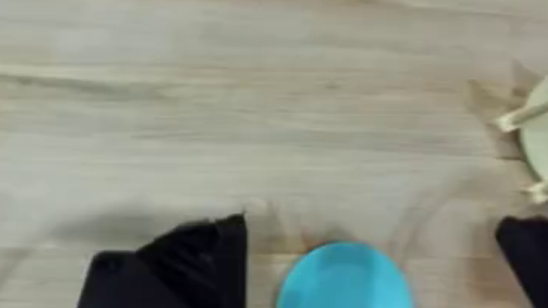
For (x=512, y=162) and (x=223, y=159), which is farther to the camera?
(x=512, y=162)

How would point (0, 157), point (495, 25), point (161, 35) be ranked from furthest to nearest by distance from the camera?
point (495, 25)
point (161, 35)
point (0, 157)

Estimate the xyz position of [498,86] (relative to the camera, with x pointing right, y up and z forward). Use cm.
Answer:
(20.7, 6.2, 53.0)

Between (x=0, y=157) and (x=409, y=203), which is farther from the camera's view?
(x=409, y=203)

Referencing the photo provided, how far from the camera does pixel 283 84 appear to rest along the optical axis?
48.9cm

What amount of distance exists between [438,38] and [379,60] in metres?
0.063

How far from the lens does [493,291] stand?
1.600 ft

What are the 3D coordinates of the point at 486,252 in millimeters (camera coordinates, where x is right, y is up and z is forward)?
(186, -87, 493)

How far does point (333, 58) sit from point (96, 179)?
0.230 meters

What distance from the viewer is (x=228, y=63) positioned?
48.3cm

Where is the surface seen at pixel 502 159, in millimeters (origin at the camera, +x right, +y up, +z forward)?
(207, -6, 516)

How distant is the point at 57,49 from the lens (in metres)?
0.457

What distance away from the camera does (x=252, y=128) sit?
475 millimetres

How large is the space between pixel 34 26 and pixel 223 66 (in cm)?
15.9

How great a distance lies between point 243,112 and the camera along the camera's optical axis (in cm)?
47.7

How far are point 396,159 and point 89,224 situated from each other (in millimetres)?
266

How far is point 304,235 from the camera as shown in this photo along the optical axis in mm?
465

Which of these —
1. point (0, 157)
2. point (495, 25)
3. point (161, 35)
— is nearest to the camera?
point (0, 157)

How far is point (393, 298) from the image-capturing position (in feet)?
1.514

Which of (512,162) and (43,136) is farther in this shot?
(512,162)

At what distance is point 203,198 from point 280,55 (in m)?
0.144

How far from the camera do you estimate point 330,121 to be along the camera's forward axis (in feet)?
1.609

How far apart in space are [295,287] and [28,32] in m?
0.303
